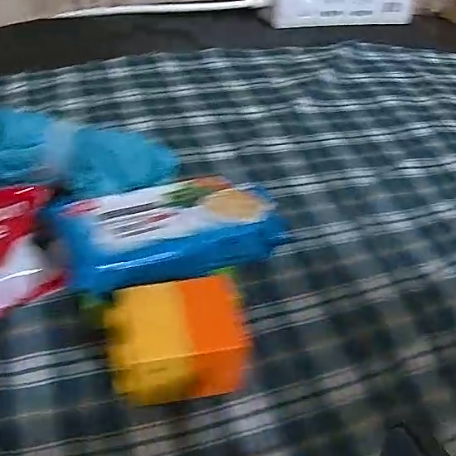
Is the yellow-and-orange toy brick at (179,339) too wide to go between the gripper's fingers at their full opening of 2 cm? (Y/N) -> Y
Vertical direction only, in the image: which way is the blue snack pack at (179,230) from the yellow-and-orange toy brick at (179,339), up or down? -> Up
